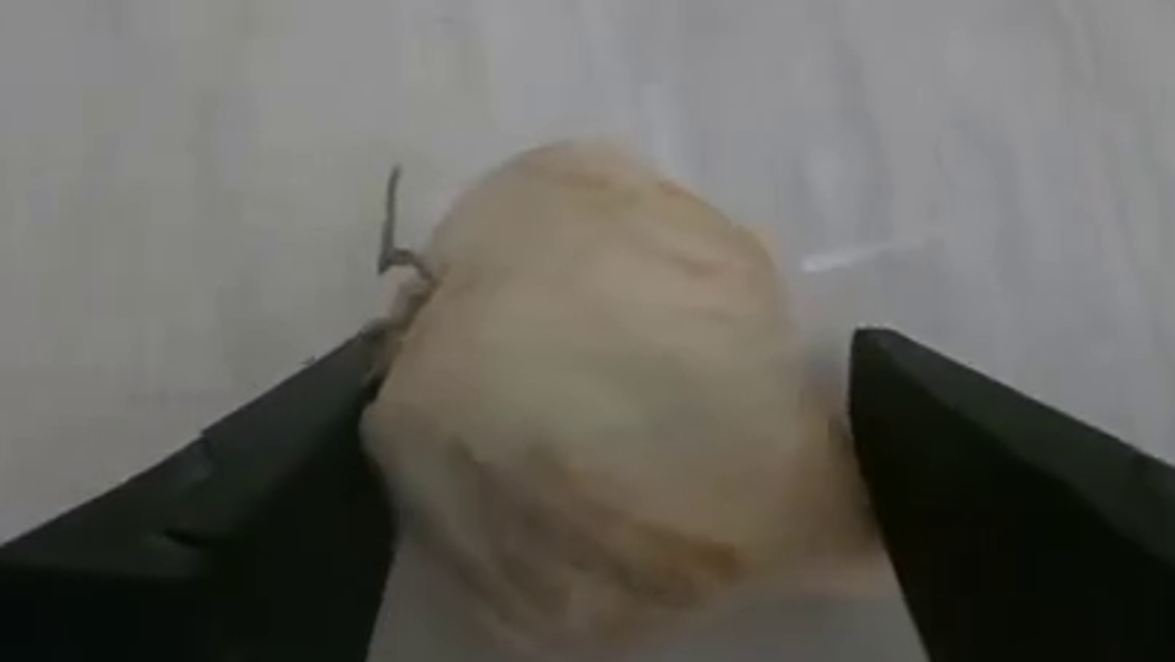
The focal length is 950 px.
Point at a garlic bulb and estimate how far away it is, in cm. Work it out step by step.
Position in the image: (610, 447)
Edges: (524, 155), (660, 626)
Size in pixels = sqrt((660 - 524)^2 + (626 - 155)^2) = 490 px
Real size ≈ 4.3 cm
Distance = focal length * real size / size in pixels = 950 * 4.3 / 490 = 8.3 cm
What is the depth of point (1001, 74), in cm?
12.3
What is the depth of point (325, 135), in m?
0.12
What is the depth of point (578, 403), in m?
0.08
